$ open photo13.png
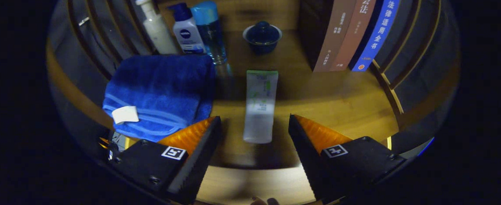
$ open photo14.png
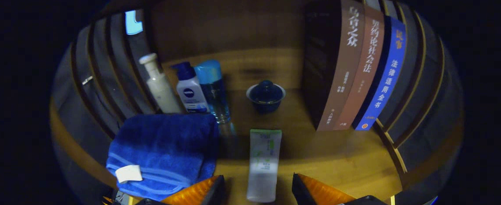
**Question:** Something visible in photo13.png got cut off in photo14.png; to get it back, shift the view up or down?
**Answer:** down

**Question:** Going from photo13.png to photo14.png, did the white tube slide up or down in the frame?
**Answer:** down

